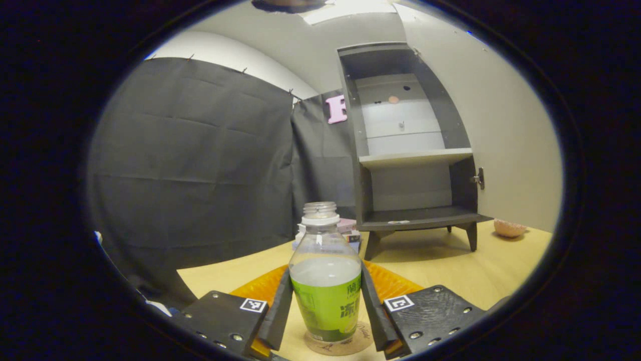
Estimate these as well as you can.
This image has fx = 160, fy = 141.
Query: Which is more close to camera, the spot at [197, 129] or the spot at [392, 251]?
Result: The spot at [392, 251] is nearer.
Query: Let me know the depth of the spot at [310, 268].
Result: 10.8 centimeters or so.
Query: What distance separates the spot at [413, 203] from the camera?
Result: Close to 62.5 centimeters.
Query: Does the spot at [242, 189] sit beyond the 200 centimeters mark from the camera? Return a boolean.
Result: false
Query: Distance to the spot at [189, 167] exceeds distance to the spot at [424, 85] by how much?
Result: The spot at [189, 167] sits 12.3 centimeters further back.
